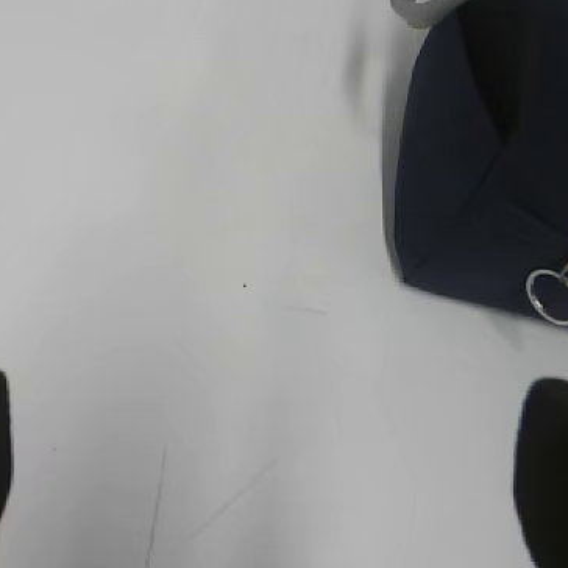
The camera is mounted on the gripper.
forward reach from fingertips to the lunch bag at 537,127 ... 22.4 centimetres.
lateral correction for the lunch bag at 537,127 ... Right.
